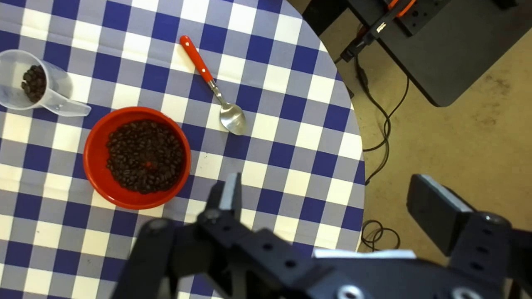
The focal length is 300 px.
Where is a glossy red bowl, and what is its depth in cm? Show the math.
Position in the image: (94, 160)
Endpoints: (91, 129), (182, 187)
Size in pixels = sqrt((182 - 91)^2 + (187 - 129)^2) = 108 px
Real size: about 16.1 cm
Distance from the camera = focal length * real size / size in pixels = 300 * 16.1 / 108 = 44.7 cm
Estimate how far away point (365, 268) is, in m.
0.093
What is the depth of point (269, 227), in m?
0.557
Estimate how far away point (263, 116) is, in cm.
53.8
